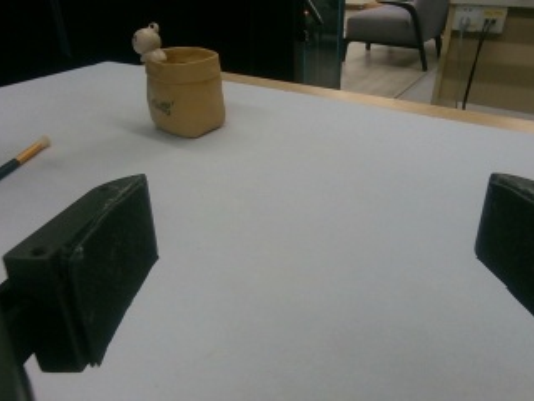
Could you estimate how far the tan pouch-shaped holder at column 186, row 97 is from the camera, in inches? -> 14.1 inches
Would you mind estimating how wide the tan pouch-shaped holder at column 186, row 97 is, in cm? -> 7.6 centimetres
